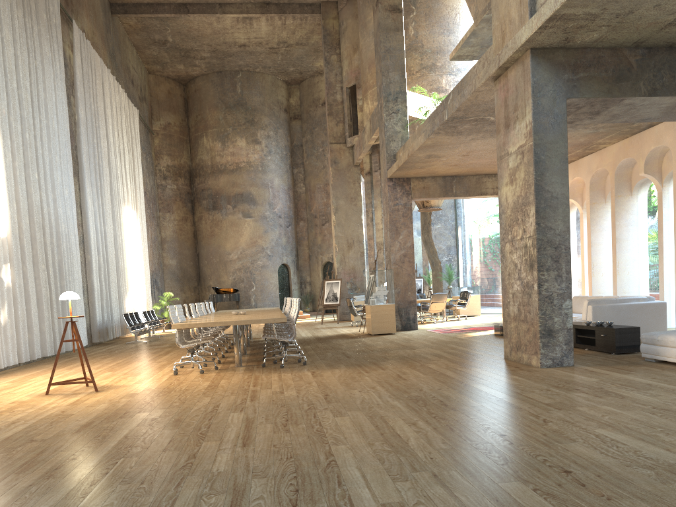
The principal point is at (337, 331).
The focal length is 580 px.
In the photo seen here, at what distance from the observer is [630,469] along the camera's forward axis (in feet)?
10.6

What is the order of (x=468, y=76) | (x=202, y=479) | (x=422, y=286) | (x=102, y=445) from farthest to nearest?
(x=422, y=286), (x=468, y=76), (x=102, y=445), (x=202, y=479)

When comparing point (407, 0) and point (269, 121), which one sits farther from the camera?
point (269, 121)

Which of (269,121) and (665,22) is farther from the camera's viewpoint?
(269,121)

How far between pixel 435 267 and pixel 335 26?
31.1 feet

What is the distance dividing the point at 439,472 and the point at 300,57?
25964 mm

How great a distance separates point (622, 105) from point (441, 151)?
15.8 feet

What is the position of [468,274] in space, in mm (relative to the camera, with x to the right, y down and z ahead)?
(7257, -3173, 32293)

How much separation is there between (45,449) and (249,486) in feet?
6.83

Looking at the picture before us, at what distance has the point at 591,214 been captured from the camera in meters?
13.2

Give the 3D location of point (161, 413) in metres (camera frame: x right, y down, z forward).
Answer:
(-1.72, 0.79, 5.64)

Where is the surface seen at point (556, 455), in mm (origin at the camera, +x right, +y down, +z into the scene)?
(1345, 764, 3576)

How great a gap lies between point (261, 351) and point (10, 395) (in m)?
4.83

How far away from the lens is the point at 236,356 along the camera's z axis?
9095mm

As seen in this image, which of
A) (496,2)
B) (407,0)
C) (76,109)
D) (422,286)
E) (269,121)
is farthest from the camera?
(269,121)

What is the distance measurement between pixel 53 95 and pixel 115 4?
9.08 m

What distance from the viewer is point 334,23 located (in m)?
21.0

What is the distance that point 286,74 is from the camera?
27.6m

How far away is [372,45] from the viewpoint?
1809 cm

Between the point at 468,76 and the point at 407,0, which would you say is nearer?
the point at 468,76

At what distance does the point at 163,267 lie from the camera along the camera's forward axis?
89.4 ft

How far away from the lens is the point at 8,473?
388cm

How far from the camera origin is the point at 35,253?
11847 mm
